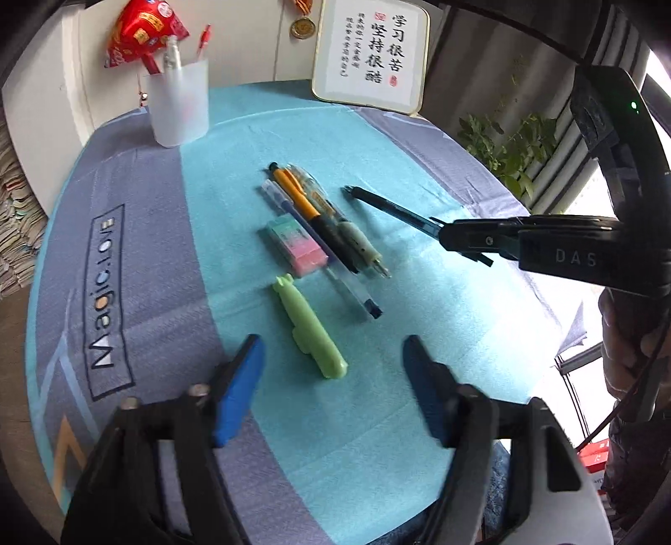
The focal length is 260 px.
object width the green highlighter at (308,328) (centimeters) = 1.8
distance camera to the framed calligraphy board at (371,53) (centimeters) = 30.3
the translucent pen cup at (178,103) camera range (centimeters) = 18.4
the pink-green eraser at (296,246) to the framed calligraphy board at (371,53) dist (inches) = 14.9
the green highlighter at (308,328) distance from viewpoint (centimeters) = 13.6
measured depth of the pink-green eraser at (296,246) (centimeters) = 16.3
